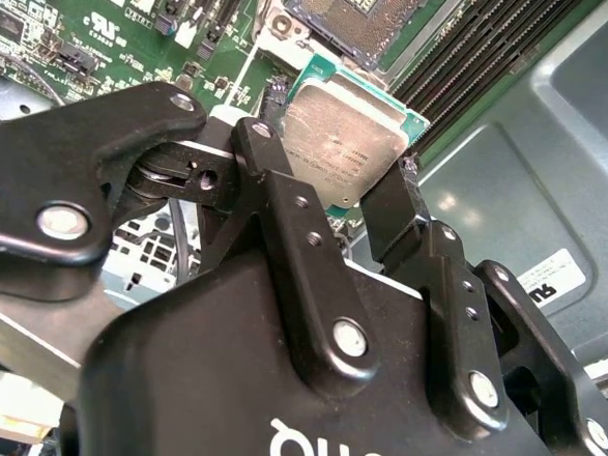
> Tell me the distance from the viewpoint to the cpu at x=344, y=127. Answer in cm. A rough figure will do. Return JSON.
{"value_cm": 14}
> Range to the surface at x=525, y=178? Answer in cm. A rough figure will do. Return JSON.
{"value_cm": 18}
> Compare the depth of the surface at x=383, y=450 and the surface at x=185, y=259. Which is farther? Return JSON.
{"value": "surface at x=185, y=259"}
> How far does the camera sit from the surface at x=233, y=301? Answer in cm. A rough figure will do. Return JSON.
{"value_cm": 7}
